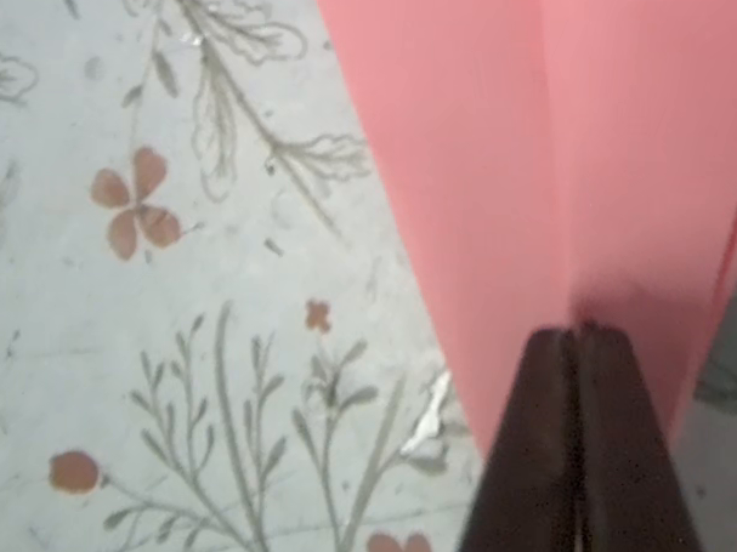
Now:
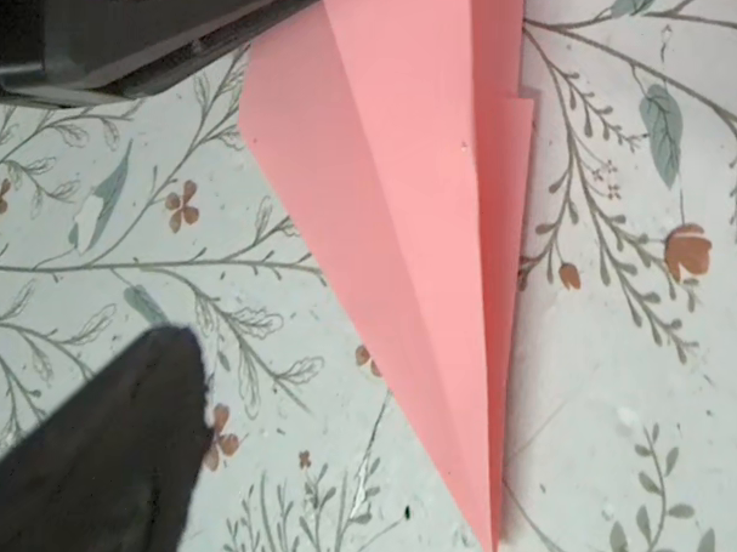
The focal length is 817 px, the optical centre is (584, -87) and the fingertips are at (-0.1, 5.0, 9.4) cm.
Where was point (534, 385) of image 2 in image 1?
out of view
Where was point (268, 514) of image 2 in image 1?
[230, 378]
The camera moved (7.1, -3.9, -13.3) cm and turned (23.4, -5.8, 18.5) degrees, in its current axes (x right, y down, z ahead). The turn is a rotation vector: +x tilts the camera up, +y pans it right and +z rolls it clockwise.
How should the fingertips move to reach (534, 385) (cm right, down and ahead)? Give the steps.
Same point in image 1: out of view, so can't triangulate
Estimated depth ≈ 19.6 cm
Right of the camera ≈ -1.2 cm
Down from the camera ≈ 10.6 cm
From the fingertips = (right, down, depth) − fingertips = (-1.2, 10.6, 19.6) − (-0.1, 5.0, 9.4) = (-1.1, 5.6, 10.2) cm
Between the fingers? no
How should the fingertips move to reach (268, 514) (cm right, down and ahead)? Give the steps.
Same point in image 1: (230, 378)
Lens distortion: small
Corrected for the turn = (230, 378) rotated by (-23.4, 5.8, -18.5) degrees = (485, 1097)
Disparity in y = 1097 − 514 = 583 px
Pixels from centre = 1097 − (-87) = 1184 px
Depth = (focal length × move down − pixels from centre × move ahead) ÷ disparity = (817 × (-3.9) − 1184 × (-13.3)) ÷ 583 = (-3186.3 − (-15747.2)) ÷ 583 = 12560.9 ÷ 583 = 21.5 cm
Right of the camera ≈ -8.3 cm
Down from the camera ≈ 14.9 cm
From the fingertips = (right, down, depth) − fingertips = (-8.3, 14.9, 21.5) − (-0.1, 5.0, 9.4) = (-8.2, 9.9, 12.1) cm
Between the fingers? no
